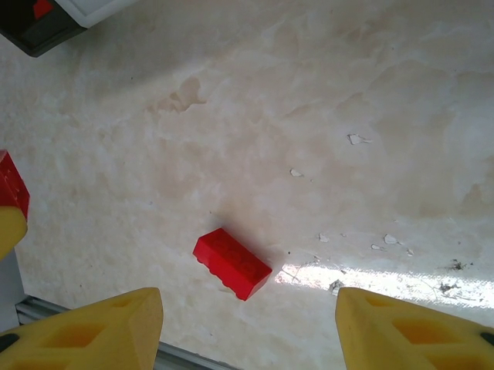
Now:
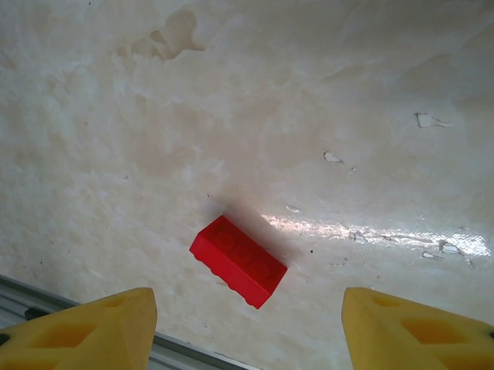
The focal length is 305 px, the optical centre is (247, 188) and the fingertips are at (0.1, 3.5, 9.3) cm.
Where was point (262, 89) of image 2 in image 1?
[244, 127]
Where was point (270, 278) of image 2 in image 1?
[257, 276]
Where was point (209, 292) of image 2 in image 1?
[213, 300]
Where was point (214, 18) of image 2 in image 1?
[211, 81]
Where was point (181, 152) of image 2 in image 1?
[190, 179]
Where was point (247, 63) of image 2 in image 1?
[233, 109]
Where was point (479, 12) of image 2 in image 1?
[375, 65]
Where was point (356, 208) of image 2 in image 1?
[317, 212]
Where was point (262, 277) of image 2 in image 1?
[249, 273]
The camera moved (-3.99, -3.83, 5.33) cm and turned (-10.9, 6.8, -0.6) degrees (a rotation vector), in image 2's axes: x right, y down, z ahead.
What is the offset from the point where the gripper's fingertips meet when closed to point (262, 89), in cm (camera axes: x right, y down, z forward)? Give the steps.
In image 1: (244, 127)
Lens distortion: small
Corrected for the turn = (244, 127) rotated by (10.9, -6.8, 0.6) degrees = (207, 62)
Disparity in x = 207 − 262 = -55 px
Pixels from centre = 207 − 247 = -40 px
Depth = (focal length × move right − pixels from centre × move ahead) ÷ disparity = (305 × (-3.99) − (-40) × 5.33) ÷ (-55) = (-1216.95 − (-213.2)) ÷ (-55) = -1003.75 ÷ (-55) = 18.2 cm
Right of the camera = (x − centre x) × depth ÷ focal length = (262 − 247) × 18.2 ÷ 305 = 0.9 cm
Down from the camera = (y − centre y) × depth ÷ focal length = (89 − 188) × 18.2 ÷ 305 = -5.9 cm
Offset = (right, down, depth) − fingertips = (0.9, -5.9, 18.2) − (0.1, 3.5, 9.3) = (0.8, -9.4, 8.9) cm
Would closing now pinch that exact spot? no
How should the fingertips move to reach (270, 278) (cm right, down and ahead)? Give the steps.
In image 1: (257, 276)
Lens distortion: small
Corrected for the turn = (257, 276) rotated by (10.9, -6.8, 0.6) degrees = (220, 216)
Disparity in y = 216 − 278 = -62 px
Pixels from centre = 216 − 188 = 28 px
Depth = (focal length × move down − pixels from centre × move ahead) ÷ disparity = (305 × (-3.83) − 28 × 5.33) ÷ (-62) = (-1168.15 − 149.24) ÷ (-62) = -1317.39 ÷ (-62) = 21.2 cm
Right of the camera = (x − centre x) × depth ÷ focal length = (270 − 247) × 21.2 ÷ 305 = 1.6 cm
Down from the camera = (y − centre y) × depth ÷ focal length = (278 − 188) × 21.2 ÷ 305 = 6.3 cm
Offset = (right, down, depth) − fingertips = (1.6, 6.3, 21.2) − (0.1, 3.5, 9.3) = (1.5, 2.8, 11.9) cm
Would closing now pinch that exact spot? no
